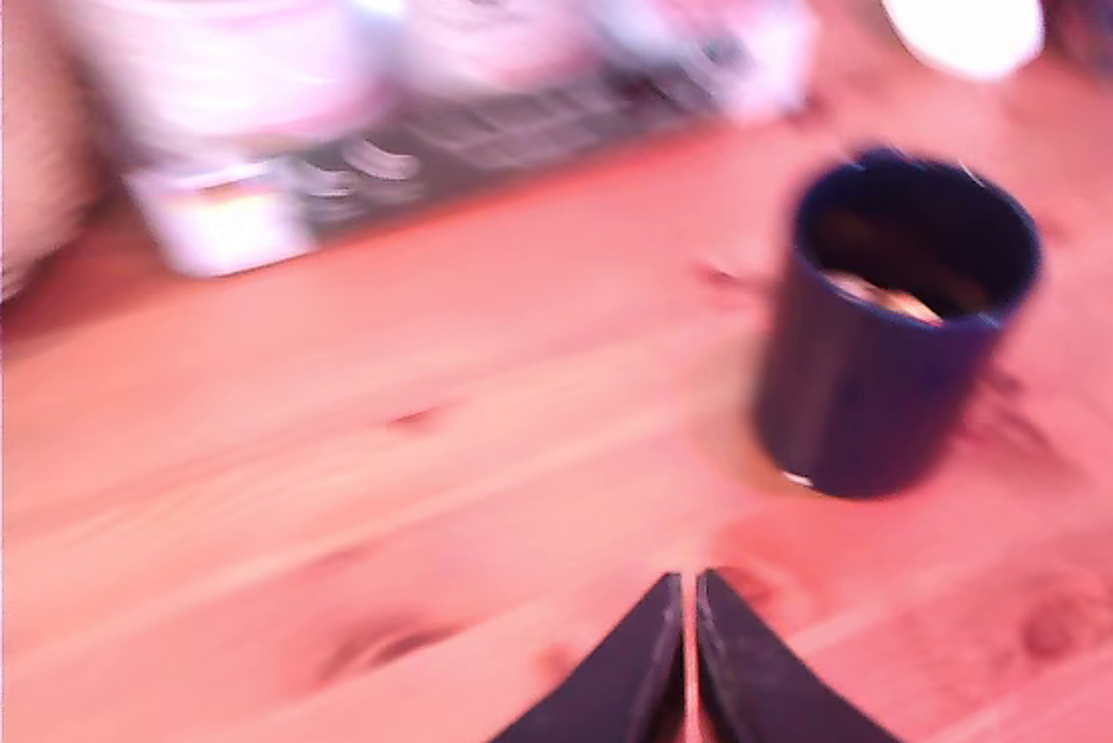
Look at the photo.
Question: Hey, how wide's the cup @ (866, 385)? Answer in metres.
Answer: About 0.070 m.

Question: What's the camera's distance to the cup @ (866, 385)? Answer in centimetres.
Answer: About 29.2 cm.

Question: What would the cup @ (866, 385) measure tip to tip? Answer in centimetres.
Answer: About 12.3 cm.

